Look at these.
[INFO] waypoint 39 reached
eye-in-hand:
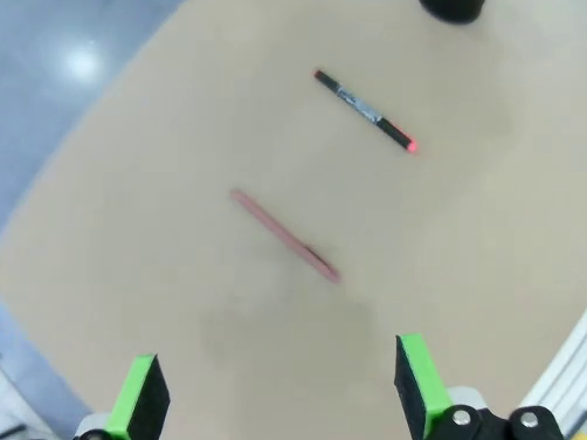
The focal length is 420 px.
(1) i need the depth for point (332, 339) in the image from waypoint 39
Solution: 0.410 metres
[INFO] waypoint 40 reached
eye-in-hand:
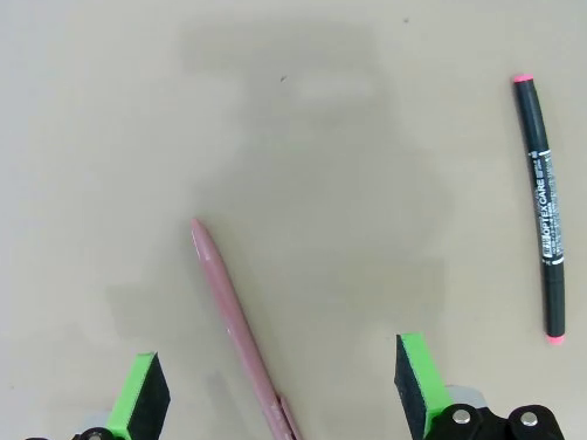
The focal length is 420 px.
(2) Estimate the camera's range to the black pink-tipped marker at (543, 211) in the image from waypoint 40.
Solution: 0.171 metres
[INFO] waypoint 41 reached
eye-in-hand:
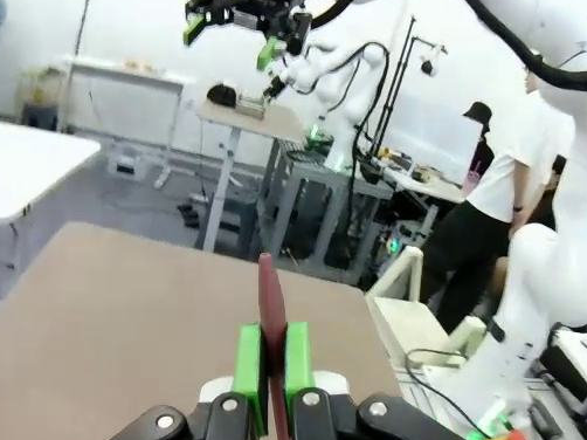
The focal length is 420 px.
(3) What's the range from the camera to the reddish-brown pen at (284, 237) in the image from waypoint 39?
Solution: 0.422 metres
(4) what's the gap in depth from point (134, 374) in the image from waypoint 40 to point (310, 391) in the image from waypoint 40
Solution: 0.077 metres
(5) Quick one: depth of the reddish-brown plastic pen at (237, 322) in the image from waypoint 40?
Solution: 0.186 metres
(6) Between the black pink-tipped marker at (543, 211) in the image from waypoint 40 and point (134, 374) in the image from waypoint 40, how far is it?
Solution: 0.180 metres
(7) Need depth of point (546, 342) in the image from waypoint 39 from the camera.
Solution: 0.387 metres
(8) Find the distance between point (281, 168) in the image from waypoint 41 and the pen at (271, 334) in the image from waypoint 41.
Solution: 2.792 metres
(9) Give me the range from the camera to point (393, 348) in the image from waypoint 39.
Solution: 0.403 metres
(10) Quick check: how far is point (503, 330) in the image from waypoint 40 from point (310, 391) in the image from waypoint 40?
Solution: 0.103 metres
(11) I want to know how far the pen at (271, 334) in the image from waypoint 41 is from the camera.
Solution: 0.137 metres
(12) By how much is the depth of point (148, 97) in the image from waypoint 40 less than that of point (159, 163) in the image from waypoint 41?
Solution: 3.661 metres
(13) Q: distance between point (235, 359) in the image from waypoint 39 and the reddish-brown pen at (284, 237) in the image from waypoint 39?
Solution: 0.135 metres
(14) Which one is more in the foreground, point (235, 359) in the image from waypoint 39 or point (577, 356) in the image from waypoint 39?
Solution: point (235, 359) in the image from waypoint 39
